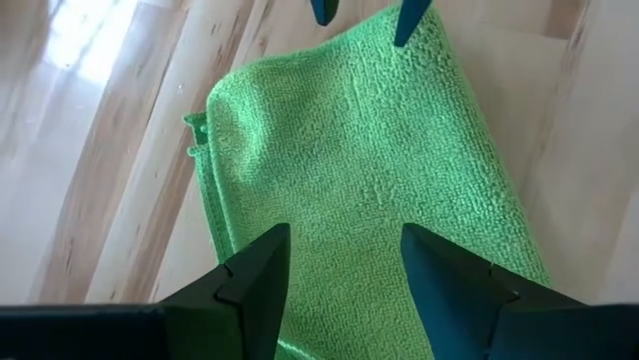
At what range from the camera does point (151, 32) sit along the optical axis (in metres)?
0.216

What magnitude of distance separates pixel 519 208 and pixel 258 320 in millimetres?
130

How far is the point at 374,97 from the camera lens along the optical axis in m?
0.164

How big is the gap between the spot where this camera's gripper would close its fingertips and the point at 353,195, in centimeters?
5.7

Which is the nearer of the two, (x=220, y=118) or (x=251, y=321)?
(x=251, y=321)

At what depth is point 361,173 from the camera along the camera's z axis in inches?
6.48

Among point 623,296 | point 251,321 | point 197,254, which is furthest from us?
point 197,254

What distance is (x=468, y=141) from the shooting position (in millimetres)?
149

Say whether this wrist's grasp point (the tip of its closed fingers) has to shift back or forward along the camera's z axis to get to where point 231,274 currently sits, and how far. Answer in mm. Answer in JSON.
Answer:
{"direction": "back", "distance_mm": 41}

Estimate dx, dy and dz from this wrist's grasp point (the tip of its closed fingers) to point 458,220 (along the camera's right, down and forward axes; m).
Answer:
(0.054, -0.001, 0.042)

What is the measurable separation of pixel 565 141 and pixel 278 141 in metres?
0.142

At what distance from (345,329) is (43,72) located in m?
0.273

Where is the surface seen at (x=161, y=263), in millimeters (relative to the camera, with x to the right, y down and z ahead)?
(-97, 49, 194)

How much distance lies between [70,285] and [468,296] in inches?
9.48

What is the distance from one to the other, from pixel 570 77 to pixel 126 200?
260mm

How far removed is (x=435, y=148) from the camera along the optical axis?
0.508ft

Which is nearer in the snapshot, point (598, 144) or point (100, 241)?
point (598, 144)

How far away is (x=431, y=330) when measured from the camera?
85 mm

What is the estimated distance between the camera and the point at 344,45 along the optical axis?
16.9 cm

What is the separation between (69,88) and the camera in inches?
8.88

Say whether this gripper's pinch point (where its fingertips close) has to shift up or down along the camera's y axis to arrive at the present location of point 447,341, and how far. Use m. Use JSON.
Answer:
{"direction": "down", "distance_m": 0.019}

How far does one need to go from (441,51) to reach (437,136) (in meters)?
0.040

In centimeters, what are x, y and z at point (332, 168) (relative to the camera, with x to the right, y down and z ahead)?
(0.6, -0.7, 16.8)

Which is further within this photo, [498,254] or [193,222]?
[193,222]

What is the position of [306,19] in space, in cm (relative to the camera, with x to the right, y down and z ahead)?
(-1.0, -9.7, 19.2)

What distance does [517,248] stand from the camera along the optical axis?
0.143 meters

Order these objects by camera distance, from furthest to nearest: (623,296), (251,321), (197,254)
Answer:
(197,254), (623,296), (251,321)
